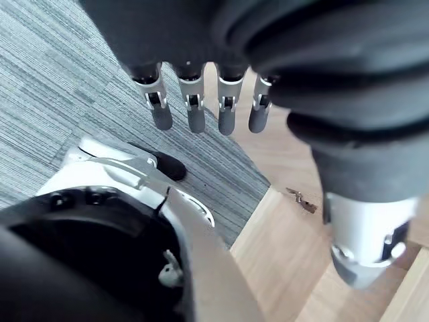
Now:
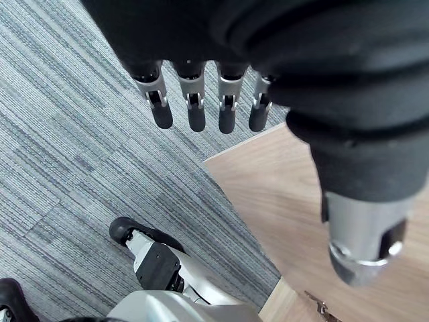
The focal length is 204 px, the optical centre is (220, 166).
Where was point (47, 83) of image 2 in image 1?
[32, 19]
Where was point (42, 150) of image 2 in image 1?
[45, 86]
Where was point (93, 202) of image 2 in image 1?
[100, 131]
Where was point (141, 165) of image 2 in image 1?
[135, 94]
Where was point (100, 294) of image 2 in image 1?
hidden
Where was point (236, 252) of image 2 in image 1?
[231, 168]
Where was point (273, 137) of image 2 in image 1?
hidden
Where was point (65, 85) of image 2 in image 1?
[49, 19]
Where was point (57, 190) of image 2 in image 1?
[67, 122]
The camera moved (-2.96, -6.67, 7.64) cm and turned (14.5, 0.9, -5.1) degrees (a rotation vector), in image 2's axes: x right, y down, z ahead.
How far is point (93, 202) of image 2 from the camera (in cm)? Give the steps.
Match in image 1: (100, 131)
Lens distortion: small
Without the rotation = (100, 131) rotated by (-14.5, -0.9, 5.1) degrees = (99, 172)
Disparity in y = 172 − 202 = -30 px
Pixels from centre = 172 − 166 = 6 px
Depth = (focal length × move down − pixels from centre × move ahead) / disparity = (204 × (-6.67) − 6 × 7.64) / (-30) = (-1360.68 − 45.84) / (-30) = -1406.52 / (-30) = 46.9 cm
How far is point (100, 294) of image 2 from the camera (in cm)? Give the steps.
Match in image 1: hidden, so can't triangulate
Estimated depth ≈ 46.5 cm
